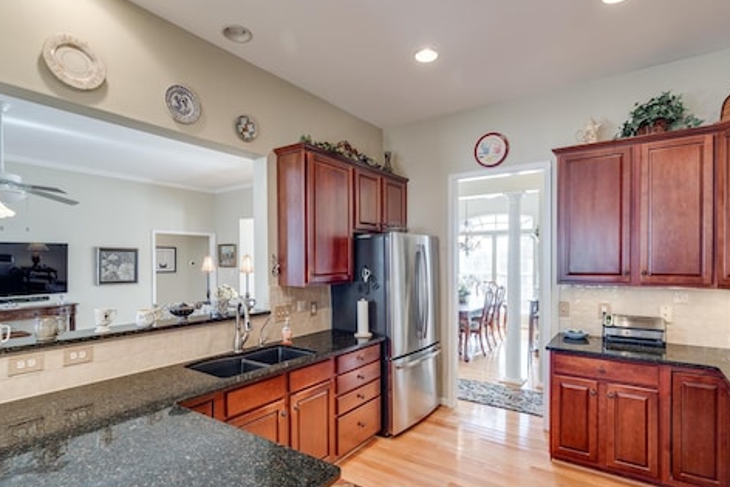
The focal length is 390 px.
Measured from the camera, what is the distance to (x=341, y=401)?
9.37ft

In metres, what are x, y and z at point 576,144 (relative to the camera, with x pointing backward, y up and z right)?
(-3.20, 0.82, 1.77)

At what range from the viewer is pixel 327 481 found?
1.11 m

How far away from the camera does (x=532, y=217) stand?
27.1 feet

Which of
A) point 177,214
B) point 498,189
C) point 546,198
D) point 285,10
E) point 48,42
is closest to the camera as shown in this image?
point 48,42

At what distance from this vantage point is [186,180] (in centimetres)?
697

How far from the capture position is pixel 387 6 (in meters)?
2.31

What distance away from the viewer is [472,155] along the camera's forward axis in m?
3.83

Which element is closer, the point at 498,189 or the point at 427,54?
the point at 427,54

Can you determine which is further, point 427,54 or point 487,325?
point 487,325

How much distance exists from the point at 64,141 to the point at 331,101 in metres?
3.42

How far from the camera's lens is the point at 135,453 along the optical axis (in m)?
1.28

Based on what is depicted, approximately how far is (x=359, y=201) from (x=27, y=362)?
8.07 ft

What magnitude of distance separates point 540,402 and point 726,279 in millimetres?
2134

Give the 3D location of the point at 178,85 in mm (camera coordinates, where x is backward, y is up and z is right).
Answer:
(-2525, 986, -1167)

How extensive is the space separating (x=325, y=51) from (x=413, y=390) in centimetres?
286

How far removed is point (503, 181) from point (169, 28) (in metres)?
4.41

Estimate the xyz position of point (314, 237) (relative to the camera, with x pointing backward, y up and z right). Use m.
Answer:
(-3.03, 0.04, -0.39)

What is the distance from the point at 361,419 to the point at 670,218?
2.71m

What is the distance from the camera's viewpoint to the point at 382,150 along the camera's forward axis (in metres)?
4.44

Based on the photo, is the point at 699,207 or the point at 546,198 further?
the point at 546,198

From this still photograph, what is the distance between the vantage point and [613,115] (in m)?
3.12

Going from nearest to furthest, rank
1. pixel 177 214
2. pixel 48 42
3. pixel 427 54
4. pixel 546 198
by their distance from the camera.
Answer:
pixel 48 42 < pixel 427 54 < pixel 546 198 < pixel 177 214
